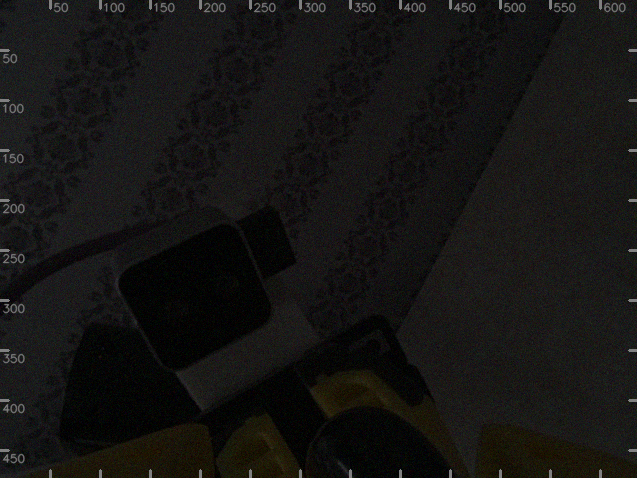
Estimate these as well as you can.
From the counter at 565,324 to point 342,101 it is 16 inches.
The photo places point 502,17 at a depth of 30 inches.
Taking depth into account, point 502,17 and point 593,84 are 8 inches apart.
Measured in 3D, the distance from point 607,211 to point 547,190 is 4 inches.
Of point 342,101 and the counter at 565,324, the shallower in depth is the counter at 565,324.
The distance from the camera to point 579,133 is 24 inches.
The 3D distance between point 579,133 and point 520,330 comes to 9 inches.
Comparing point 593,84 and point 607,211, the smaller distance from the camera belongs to point 607,211.
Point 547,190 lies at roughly 24 inches from the camera.
